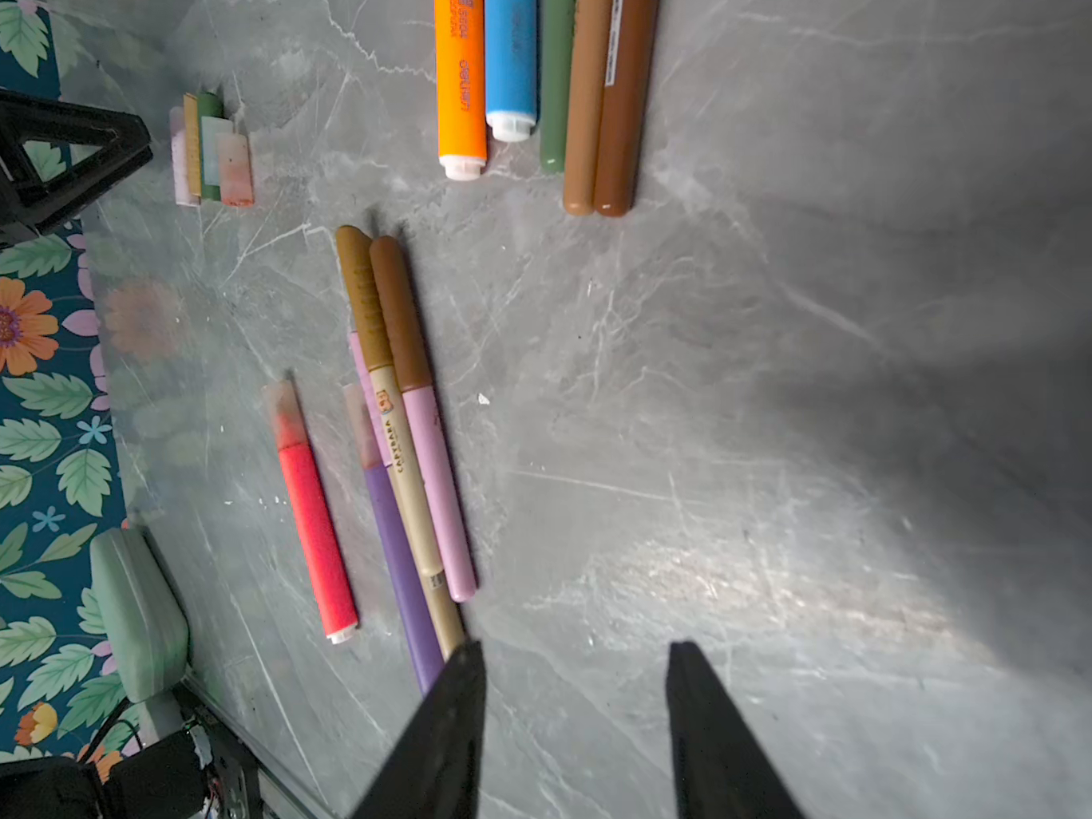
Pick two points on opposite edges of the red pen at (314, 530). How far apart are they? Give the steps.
True size ≈ 13.2 cm
Opposite edges: (275, 386), (345, 639)
Size in pixels = √((345 − 275)² + (639 − 386)²) = 263 px
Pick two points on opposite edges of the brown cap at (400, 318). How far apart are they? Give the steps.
True size ≈ 5.8 cm
Opposite edges: (382, 237), (417, 388)
Size in pixels = √((417 − 382)² + (388 − 237)²) = 155 px
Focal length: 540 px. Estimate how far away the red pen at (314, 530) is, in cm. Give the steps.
Distance = focal length × true size ÷ size in pixels = 540 × 13.2 ÷ 263 = 27.1 cm
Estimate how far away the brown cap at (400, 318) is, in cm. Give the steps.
Distance = focal length × true size ÷ size in pixels = 540 × 5.8 ÷ 155 = 20.2 cm
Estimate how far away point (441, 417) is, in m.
0.219
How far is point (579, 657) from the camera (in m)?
0.183
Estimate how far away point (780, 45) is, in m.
0.123
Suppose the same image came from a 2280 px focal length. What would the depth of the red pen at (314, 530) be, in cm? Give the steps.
Distance = focal length × true size ÷ size in pixels = 2280 × 13.2 ÷ 263 = 114.4 cm
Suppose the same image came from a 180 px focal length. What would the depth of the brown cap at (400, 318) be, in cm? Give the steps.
Distance = focal length × true size ÷ size in pixels = 180 × 5.8 ÷ 155 = 6.7 cm
